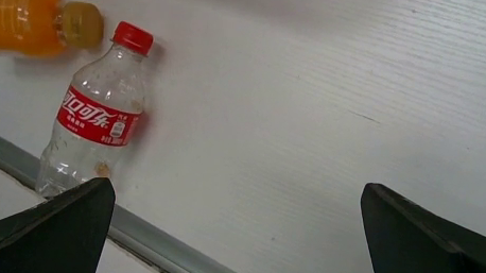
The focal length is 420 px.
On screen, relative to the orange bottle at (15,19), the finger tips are lower.
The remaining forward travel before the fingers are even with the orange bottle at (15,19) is 9 in.
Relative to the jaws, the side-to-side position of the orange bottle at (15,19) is 8 in to the left.
